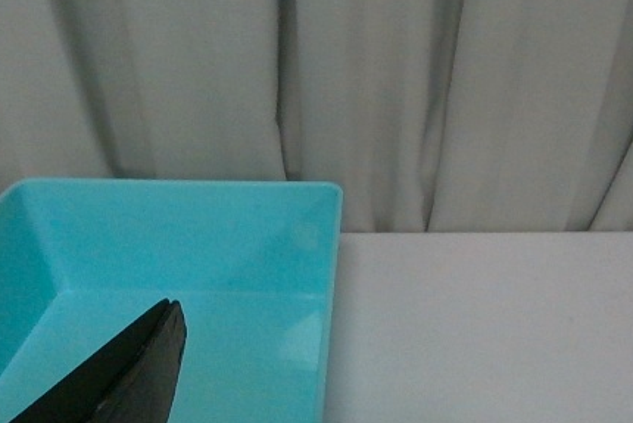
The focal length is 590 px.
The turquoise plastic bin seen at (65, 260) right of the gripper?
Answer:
No
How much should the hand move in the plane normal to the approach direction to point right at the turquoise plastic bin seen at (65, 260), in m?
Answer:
Left 0.239 m, down 0.215 m
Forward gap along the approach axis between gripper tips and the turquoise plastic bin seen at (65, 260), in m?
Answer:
0.291 m
